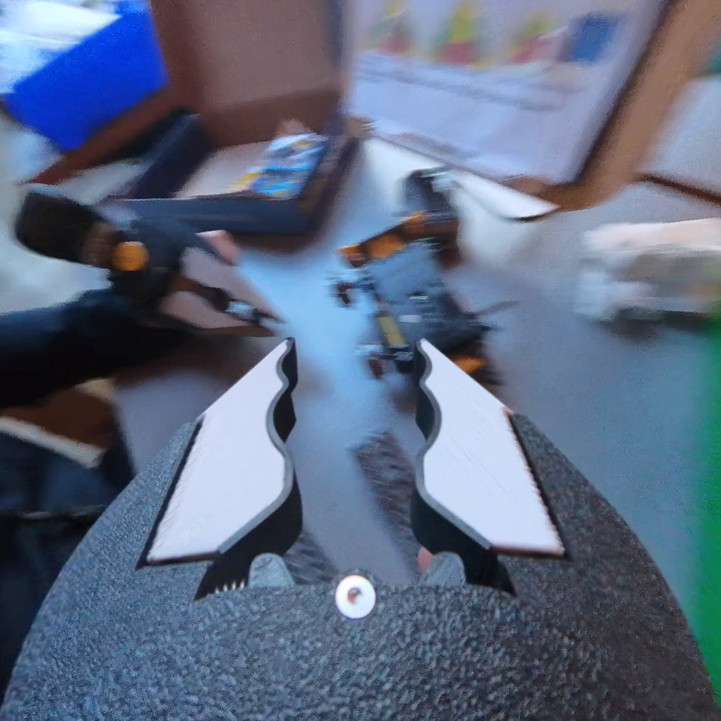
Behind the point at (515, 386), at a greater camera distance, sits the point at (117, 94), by 374 millimetres.
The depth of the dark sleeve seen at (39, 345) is 387 millimetres.
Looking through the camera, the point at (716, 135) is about 355 millimetres away.
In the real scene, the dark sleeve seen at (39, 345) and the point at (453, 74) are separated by 511 millimetres, point to point.
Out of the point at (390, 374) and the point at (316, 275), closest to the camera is the point at (390, 374).
